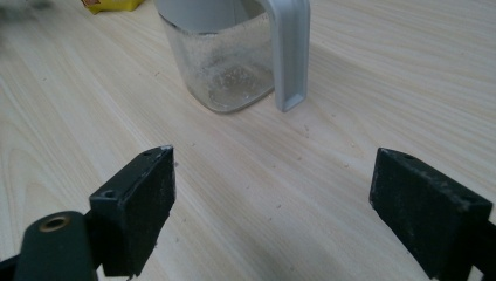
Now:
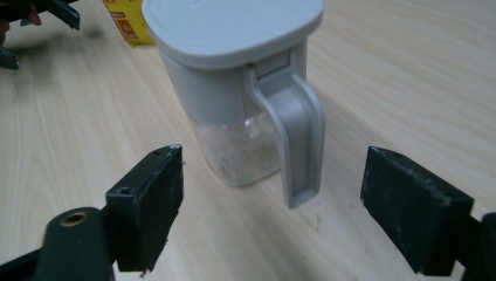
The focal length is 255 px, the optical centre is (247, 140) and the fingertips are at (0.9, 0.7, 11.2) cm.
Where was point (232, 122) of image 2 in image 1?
[221, 29]
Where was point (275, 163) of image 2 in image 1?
[266, 84]
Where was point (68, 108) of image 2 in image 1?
[31, 72]
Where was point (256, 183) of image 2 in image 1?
[245, 108]
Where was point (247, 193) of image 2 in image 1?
[238, 118]
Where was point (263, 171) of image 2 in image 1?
[253, 95]
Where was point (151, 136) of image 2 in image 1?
[132, 86]
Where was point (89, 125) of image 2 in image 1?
[60, 85]
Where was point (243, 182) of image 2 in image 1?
[233, 107]
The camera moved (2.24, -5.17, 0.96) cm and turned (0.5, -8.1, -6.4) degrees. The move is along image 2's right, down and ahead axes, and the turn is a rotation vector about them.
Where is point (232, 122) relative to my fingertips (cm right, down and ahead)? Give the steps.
Same point in image 1: (221, 29)
Lens distortion: small
Corrected for the turn = (221, 29) rotated by (-0.5, 8.1, 6.4) degrees = (269, 32)
Parallax in y = 32 - 122 = -90 px
Pixels from centre = 32 - 140 = -108 px
Depth = (focal length × move down - pixels from centre × move ahead) / parallax = (255 × (-5.17) - (-108) × 0.96) / (-90) = (-1318.35 - (-103.68)) / (-90) = -1214.67 / (-90) = 13.5 cm
Right of the camera = (x - centre x) × depth / focal length = (232 - 247) × 13.5 / 255 = -0.8 cm
Down from the camera = (y - centre y) × depth / focal length = (122 - 140) × 13.5 / 255 = -1.0 cm
From the fingertips = (right, down, depth) - fingertips = (-0.8, -1.0, 13.5) - (0.9, 0.7, 11.2) = (-1.7, -1.7, 2.3) cm
Between the fingers? no
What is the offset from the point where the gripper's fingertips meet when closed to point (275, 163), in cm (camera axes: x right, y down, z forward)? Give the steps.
Same point in image 1: (266, 84)
Lens distortion: small
Corrected for the turn = (266, 84) rotated by (-0.5, 8.1, 6.4) degrees = (309, 90)
Parallax in y = 90 - 163 = -73 px
Pixels from centre = 90 - 140 = -50 px
Depth = (focal length × move down - pixels from centre × move ahead) / parallax = (255 × (-5.17) - (-50) × 0.96) / (-73) = (-1318.35 - (-48)) / (-73) = -1270.35 / (-73) = 17.4 cm
Right of the camera = (x - centre x) × depth / focal length = (275 - 247) × 17.4 / 255 = 1.9 cm
Down from the camera = (y - centre y) × depth / focal length = (163 - 140) × 17.4 / 255 = 1.6 cm
From the fingertips = (right, down, depth) - fingertips = (1.9, 1.6, 17.4) - (0.9, 0.7, 11.2) = (1.0, 0.9, 6.2) cm
Between the fingers? no
